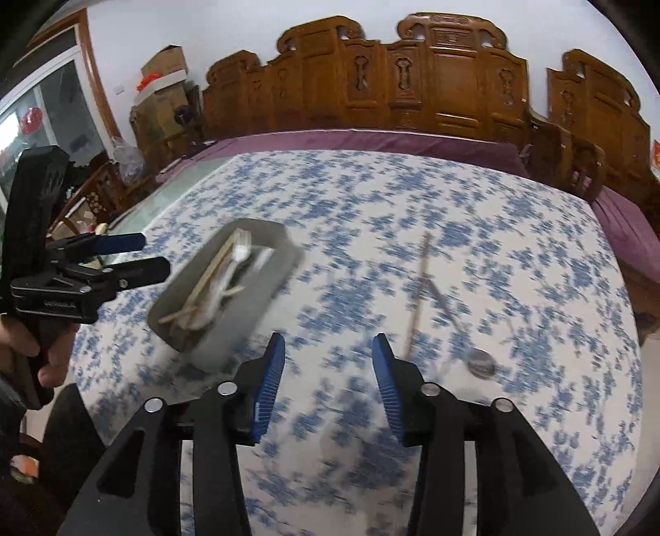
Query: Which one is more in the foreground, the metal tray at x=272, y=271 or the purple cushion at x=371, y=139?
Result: metal tray
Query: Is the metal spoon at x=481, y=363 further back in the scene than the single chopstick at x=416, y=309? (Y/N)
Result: N
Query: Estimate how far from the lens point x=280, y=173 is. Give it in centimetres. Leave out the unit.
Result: 58.3
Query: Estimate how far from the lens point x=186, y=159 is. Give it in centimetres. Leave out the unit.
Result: 137.9
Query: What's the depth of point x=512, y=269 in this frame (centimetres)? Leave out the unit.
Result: 27.9
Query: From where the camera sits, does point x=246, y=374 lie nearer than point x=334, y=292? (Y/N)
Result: Y
